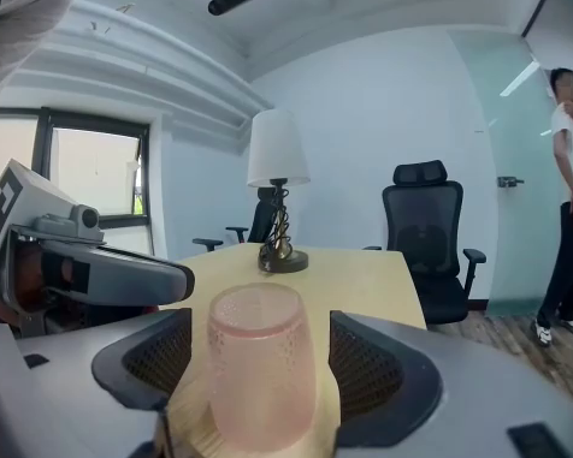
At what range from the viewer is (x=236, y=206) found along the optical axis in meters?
1.96

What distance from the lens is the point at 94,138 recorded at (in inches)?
35.33

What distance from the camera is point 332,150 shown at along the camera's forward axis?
5.039 feet

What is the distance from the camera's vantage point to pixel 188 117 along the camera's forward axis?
1.38 metres

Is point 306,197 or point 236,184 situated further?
point 236,184

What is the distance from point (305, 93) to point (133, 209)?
2.06m

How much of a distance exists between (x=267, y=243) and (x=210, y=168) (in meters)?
1.54

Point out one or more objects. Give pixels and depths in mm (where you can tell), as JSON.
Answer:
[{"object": "table lamp", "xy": [277, 194], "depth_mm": 441}, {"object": "pink dotted cup", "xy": [259, 369]}]

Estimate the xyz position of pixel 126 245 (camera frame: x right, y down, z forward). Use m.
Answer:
(-1.345, 0.156, 1.193)

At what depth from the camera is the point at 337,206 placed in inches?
62.24

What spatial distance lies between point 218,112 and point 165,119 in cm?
63.6

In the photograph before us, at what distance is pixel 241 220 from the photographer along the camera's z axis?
203.3cm

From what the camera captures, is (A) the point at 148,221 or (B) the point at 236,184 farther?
(B) the point at 236,184

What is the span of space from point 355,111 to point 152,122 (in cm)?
178.8

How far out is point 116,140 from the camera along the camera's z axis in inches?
42.14

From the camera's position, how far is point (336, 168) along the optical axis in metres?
1.54

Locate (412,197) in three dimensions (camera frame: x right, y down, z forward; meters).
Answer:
(0.832, -0.197, 1.110)

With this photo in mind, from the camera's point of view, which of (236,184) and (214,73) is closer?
(214,73)
